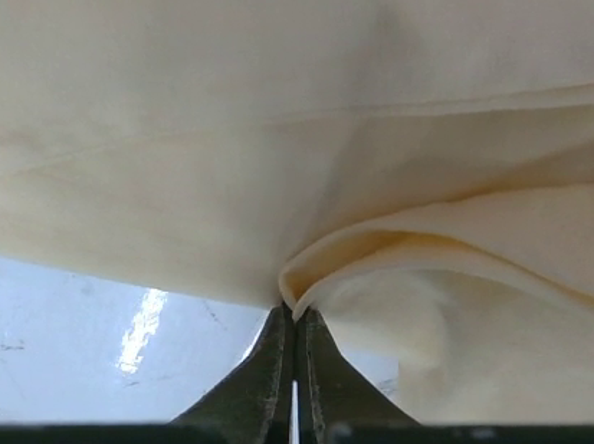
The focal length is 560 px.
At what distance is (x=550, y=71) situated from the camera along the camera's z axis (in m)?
0.099

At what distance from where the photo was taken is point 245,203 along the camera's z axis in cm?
12.6

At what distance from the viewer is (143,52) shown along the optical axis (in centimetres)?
9.6

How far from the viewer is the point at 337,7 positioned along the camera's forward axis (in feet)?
0.308

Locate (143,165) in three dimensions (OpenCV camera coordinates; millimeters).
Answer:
(-31, -11, 116)

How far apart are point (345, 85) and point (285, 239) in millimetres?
44

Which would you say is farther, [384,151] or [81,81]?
[384,151]

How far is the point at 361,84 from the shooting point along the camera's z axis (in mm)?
103

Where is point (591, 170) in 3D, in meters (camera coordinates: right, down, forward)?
(0.065, -0.011, 0.122)

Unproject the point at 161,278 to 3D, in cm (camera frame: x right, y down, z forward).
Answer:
(-3.3, 1.4, 13.9)

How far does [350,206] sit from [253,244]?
0.025m

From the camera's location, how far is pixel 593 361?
14.3cm

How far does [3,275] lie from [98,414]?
0.228 feet

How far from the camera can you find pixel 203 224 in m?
0.128

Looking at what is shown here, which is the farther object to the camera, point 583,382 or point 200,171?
point 583,382

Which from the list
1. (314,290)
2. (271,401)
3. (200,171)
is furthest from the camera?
(314,290)

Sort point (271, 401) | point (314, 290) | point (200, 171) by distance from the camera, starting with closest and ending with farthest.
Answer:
point (271, 401), point (200, 171), point (314, 290)

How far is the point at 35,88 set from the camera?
100mm

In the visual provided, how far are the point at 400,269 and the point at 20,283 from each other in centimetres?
9.7

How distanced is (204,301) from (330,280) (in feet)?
0.131

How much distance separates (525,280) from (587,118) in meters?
0.036

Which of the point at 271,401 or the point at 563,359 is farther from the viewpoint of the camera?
the point at 563,359

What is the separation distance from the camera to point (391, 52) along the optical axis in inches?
3.89
